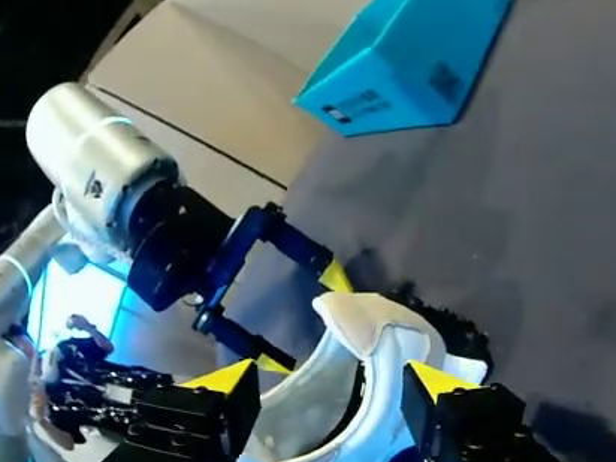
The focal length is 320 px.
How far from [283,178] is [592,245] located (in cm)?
158.7

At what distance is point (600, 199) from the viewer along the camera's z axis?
15.0 cm

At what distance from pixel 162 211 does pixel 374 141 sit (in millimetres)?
406

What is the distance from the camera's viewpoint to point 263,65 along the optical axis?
1.67 metres

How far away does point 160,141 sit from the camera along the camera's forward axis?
4.804ft

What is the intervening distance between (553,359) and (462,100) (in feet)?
1.07

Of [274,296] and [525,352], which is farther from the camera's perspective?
[274,296]

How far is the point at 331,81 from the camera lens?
1.436ft

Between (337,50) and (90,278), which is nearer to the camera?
(337,50)

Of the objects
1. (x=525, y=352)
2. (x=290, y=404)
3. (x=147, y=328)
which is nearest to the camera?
(x=525, y=352)

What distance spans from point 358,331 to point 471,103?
32.6cm

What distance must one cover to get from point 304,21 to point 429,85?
5.464 ft

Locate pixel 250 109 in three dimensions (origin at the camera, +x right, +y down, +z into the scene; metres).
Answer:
(-0.322, -0.664, 1.621)

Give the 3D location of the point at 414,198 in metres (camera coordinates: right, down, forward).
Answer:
(0.126, -0.040, 0.357)

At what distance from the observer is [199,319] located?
264 millimetres

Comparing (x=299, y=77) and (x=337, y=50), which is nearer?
(x=337, y=50)

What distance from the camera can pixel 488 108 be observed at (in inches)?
11.95

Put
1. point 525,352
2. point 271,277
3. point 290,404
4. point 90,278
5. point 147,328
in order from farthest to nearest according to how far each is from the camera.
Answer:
point 147,328 → point 90,278 → point 271,277 → point 290,404 → point 525,352

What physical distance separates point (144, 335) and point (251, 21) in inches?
81.29

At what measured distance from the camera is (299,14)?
155.7 cm

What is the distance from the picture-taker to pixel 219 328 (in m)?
0.26

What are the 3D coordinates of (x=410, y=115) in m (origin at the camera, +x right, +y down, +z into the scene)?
(0.140, -0.163, 0.403)

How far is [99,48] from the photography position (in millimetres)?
3886
